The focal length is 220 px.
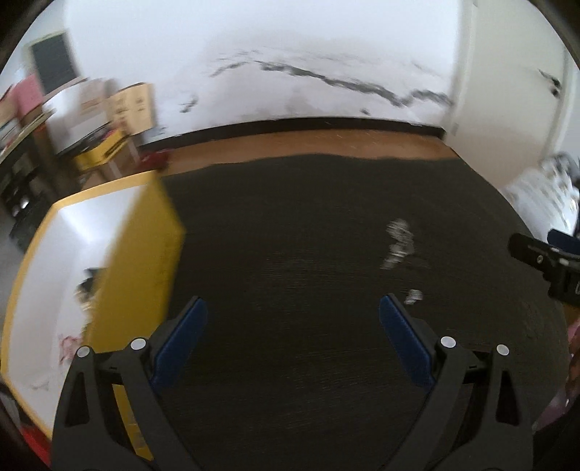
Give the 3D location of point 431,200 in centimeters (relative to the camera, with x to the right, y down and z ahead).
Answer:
(24.3, -6.0, 32.8)

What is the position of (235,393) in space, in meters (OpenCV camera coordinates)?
(-0.053, 0.151, 0.167)

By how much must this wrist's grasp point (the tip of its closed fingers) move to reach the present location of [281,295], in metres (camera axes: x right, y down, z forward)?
(-0.010, 0.031, 0.104)

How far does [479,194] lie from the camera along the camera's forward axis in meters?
0.34

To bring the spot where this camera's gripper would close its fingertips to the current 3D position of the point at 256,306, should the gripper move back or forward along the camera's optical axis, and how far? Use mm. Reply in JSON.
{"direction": "forward", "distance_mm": 97}

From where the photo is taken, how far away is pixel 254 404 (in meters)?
0.16

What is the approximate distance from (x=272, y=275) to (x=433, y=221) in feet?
0.84

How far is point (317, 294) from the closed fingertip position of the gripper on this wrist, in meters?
0.11

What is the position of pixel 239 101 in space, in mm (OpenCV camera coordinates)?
(-346, -892, 1267)

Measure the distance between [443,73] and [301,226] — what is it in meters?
1.86

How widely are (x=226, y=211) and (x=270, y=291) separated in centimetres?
14.8

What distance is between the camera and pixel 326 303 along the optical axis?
0.23 meters

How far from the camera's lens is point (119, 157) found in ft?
3.28

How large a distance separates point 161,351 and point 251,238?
226mm

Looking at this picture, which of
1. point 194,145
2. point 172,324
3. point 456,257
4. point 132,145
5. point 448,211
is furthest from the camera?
point 194,145

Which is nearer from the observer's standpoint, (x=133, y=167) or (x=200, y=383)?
(x=200, y=383)

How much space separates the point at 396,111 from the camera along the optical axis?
136.2cm

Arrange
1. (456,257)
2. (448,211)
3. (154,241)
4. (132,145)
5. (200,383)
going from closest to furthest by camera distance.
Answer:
(200,383)
(154,241)
(456,257)
(448,211)
(132,145)

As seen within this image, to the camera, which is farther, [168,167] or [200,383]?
[168,167]

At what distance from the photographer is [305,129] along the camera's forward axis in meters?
1.47

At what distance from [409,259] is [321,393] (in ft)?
0.63

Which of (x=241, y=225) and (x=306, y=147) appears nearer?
(x=241, y=225)

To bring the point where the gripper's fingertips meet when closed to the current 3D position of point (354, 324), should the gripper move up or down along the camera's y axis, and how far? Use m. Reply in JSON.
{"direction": "down", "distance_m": 0.058}

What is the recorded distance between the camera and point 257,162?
409mm

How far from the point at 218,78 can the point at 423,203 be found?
1.42 m

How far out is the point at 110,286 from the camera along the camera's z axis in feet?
0.44

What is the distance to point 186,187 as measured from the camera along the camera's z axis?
1.208ft
